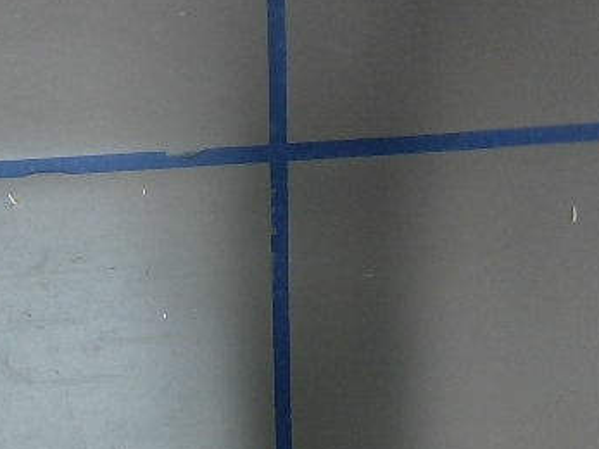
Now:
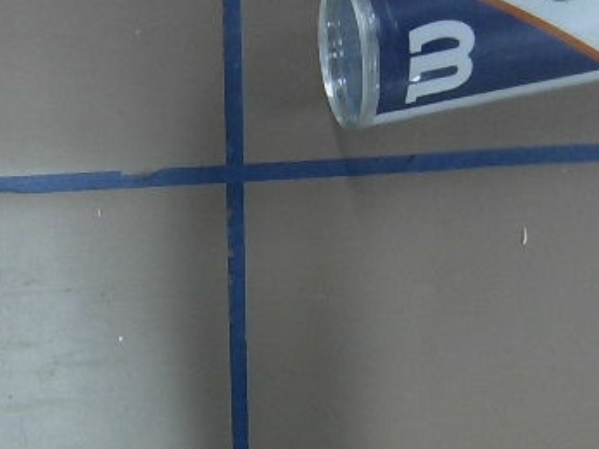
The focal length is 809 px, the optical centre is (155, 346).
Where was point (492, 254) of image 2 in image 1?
[540, 233]
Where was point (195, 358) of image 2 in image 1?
[238, 336]
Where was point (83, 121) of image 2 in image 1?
[129, 102]
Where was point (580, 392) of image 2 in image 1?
out of view
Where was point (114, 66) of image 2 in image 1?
[160, 47]
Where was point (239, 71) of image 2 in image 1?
[283, 50]
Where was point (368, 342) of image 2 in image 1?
[412, 321]
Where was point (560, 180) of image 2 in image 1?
out of view
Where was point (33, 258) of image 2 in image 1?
[80, 236]
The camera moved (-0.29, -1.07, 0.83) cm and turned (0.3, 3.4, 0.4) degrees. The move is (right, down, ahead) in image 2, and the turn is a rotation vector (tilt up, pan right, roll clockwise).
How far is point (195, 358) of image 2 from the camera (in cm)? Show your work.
Same point in image 1: (238, 336)
Lens distortion: small
With the camera's turn undone = (238, 336) rotated by (-0.3, -3.4, -0.4) degrees = (190, 340)
Disparity in y = 340 − 358 = -18 px
Pixels from centre = 340 − 346 = -6 px
Depth = (focal length × move down − pixels from centre × move ahead) ÷ disparity = (809 × (-1.07) − (-6) × 0.83) ÷ (-18) = (-865.63 − (-4.98)) ÷ (-18) = -860.65 ÷ (-18) = 47.8 cm
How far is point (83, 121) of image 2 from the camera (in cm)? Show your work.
Same point in image 1: (129, 102)
Lens distortion: small
With the camera's turn undone = (129, 102) rotated by (-0.3, -3.4, -0.4) degrees = (79, 106)
Disparity in y = 106 − 121 = -15 px
Pixels from centre = 106 − 346 = -240 px
Depth = (focal length × move down − pixels from centre × move ahead) ÷ disparity = (809 × (-1.07) − (-240) × 0.83) ÷ (-15) = (-865.63 − (-199.2)) ÷ (-15) = -666.43 ÷ (-15) = 44.4 cm
